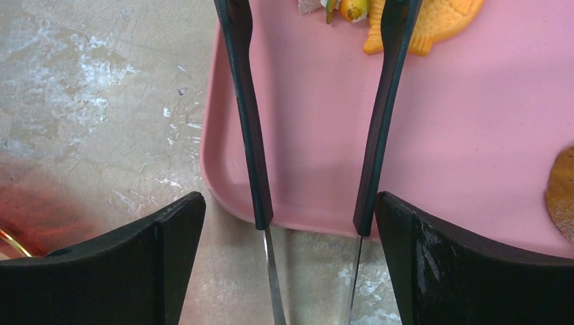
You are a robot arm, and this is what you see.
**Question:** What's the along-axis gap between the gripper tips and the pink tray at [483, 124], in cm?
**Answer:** 3.1 centimetres.

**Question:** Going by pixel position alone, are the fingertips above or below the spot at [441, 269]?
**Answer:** Above.

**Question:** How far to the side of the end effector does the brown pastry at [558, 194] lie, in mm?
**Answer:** 137 millimetres to the right.

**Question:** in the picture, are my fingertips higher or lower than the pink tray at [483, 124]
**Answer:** Lower.

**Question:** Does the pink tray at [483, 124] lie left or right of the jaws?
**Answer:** Right.

